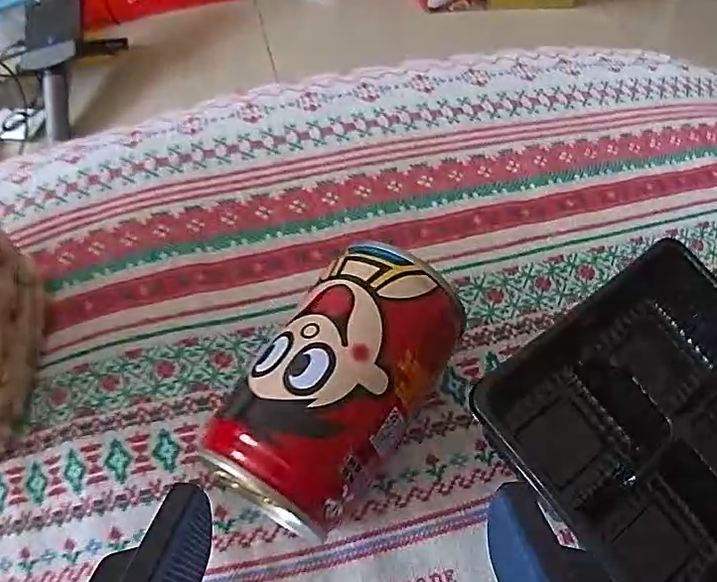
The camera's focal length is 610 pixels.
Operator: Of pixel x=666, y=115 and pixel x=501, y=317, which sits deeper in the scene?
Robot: Probably pixel x=666, y=115.
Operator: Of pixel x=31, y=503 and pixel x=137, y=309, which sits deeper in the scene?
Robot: Probably pixel x=137, y=309.
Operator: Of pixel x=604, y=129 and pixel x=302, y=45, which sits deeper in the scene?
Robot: Probably pixel x=302, y=45.
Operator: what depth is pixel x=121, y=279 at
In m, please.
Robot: Around 0.237 metres.
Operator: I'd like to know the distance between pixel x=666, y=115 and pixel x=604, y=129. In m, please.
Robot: They're about 0.047 metres apart.
